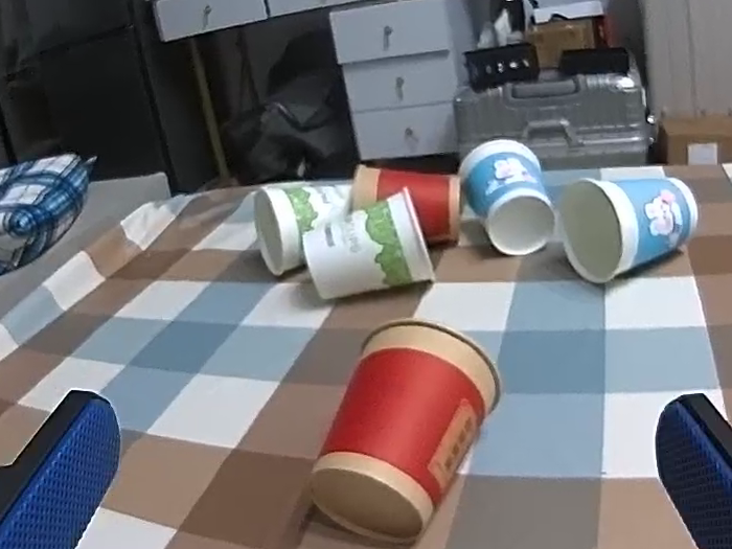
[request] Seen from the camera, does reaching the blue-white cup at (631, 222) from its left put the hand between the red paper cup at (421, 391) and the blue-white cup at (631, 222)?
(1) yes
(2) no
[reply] (1)
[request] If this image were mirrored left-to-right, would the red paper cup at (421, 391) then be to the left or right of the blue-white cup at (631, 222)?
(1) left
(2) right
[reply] (2)
